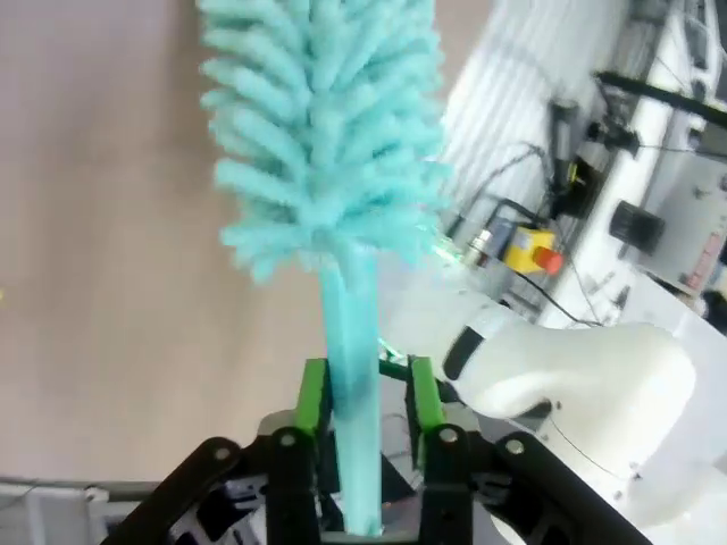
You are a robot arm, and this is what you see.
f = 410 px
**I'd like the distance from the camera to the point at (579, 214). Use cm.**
64.5 cm.

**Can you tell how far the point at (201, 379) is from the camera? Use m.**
0.293 m.

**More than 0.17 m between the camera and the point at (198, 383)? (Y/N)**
Y.

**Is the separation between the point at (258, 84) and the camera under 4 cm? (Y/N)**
N.

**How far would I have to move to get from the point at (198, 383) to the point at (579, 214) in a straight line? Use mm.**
644 mm.

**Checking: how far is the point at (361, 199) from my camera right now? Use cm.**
9.9 cm.

